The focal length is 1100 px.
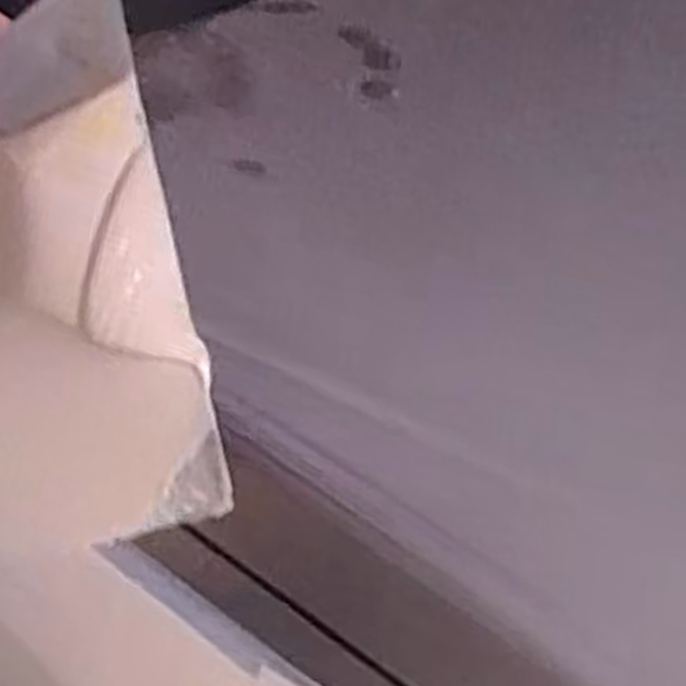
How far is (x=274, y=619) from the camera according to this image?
47.5 cm

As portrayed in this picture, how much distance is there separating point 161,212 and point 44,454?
0.062 metres

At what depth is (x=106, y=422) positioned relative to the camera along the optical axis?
0.244 metres

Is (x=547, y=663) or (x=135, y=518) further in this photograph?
(x=547, y=663)

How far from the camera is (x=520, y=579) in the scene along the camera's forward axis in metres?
0.474

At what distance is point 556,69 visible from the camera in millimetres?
609

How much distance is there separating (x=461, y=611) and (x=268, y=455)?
0.103 metres

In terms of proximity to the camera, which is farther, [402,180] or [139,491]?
[402,180]

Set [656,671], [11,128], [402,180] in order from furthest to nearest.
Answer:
[402,180] > [656,671] > [11,128]

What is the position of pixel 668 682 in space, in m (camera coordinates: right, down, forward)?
(0.128, 0.133, 0.460)

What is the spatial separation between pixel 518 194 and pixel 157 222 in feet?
1.126

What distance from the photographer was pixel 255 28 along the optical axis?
0.602m

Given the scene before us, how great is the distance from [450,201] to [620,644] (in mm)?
221

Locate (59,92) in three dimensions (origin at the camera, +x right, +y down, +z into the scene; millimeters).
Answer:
(-71, -62, 265)

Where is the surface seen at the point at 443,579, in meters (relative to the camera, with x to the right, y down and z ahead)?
(0.041, 0.099, 0.477)

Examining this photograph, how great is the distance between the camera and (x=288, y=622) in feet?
1.554

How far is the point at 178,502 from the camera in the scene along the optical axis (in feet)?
0.788

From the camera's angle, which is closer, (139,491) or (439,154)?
(139,491)

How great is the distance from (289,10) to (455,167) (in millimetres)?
140

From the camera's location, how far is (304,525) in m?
0.485

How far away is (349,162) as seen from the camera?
0.564 metres

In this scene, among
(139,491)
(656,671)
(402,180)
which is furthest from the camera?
(402,180)

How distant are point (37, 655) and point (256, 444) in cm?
14.2
